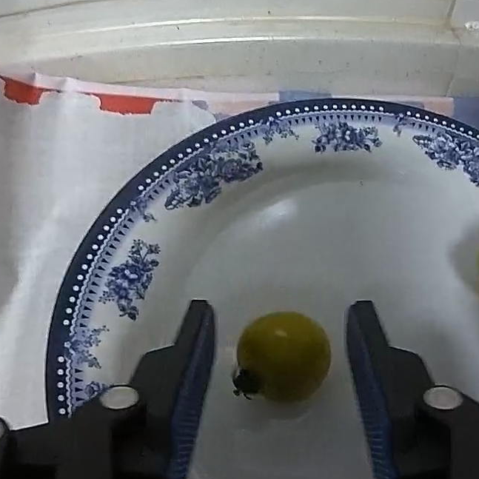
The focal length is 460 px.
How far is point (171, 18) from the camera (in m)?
0.186
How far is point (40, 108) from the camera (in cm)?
16.9
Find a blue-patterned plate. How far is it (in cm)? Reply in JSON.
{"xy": [168, 199], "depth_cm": 17.2}
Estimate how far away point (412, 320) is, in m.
0.152
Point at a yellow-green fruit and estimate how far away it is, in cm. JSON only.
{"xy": [284, 356], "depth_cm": 11.7}
